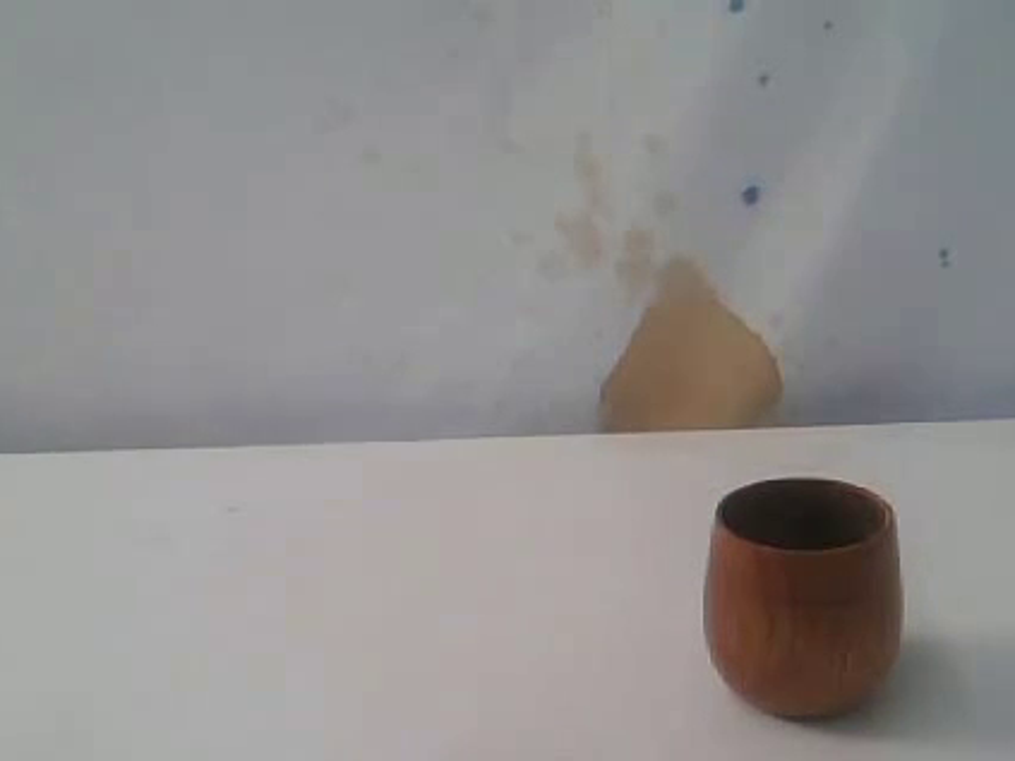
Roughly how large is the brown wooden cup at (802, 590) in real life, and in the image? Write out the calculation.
Real size: about 9.0 cm
Edge pixels: (802, 478), (802, 716)
Size in pixels = 716 - 478 = 238 px
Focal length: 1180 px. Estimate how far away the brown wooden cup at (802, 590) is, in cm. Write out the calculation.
Distance from the camera = focal length * real size / size in pixels = 1180 * 9.0 / 238 = 44.6 cm
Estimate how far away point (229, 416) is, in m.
0.746
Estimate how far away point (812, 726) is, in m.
0.445
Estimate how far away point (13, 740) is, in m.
0.474
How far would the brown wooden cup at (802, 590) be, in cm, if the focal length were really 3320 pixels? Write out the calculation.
Distance from the camera = focal length * real size / size in pixels = 3320 * 9.0 / 238 = 125.5 cm
